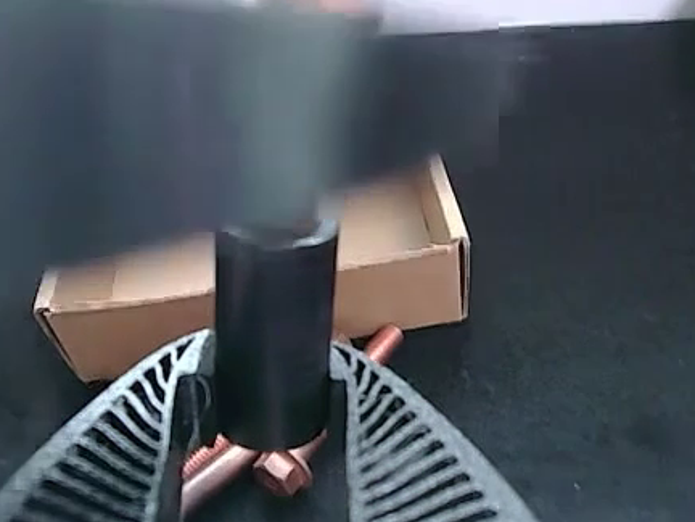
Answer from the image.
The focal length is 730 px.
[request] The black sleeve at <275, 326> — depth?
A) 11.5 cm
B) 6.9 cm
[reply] A
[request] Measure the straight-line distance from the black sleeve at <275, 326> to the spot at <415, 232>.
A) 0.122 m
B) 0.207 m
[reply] B
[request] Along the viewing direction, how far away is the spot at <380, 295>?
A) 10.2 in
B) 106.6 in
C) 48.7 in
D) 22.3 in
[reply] A
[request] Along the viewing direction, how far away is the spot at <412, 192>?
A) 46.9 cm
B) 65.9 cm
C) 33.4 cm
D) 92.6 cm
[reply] C
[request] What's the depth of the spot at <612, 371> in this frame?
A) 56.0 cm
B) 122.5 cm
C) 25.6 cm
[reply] C
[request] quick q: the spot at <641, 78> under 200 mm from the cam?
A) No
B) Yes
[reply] A
